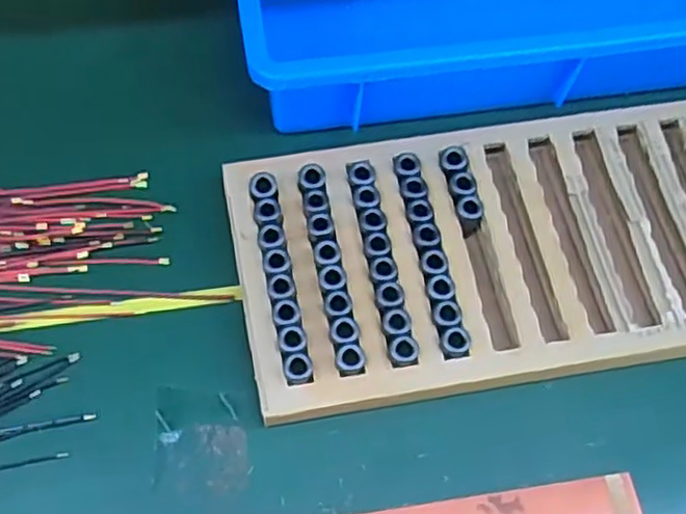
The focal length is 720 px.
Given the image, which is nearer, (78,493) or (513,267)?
(78,493)

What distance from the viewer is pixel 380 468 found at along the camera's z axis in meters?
0.420

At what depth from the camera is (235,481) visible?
1.354 feet

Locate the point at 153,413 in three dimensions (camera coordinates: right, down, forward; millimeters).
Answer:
(-115, 96, 428)

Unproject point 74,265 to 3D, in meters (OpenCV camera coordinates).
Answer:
(-0.176, 0.006, 0.469)

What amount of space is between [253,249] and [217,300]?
0.042m

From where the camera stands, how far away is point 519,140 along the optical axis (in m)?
0.499

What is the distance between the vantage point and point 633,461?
0.428 metres

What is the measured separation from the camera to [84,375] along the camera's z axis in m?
0.437

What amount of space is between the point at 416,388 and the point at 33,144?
31.7cm

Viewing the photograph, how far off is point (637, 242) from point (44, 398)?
1.269ft

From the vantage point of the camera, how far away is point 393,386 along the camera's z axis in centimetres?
42.3

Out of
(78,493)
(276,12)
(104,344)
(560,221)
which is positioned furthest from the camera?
(276,12)

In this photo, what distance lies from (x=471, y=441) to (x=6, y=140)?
1.238 feet

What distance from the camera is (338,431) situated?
426 mm

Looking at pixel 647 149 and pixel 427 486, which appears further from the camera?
pixel 647 149

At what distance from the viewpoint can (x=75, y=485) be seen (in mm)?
404

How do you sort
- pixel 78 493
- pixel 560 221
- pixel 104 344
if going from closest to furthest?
1. pixel 78 493
2. pixel 104 344
3. pixel 560 221

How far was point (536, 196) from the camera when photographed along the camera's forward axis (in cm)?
48.3

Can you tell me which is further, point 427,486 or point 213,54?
point 213,54

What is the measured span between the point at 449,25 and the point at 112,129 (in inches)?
10.34

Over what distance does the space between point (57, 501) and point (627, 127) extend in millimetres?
437

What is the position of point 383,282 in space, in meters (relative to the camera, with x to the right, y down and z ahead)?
(0.024, 0.017, 0.442)
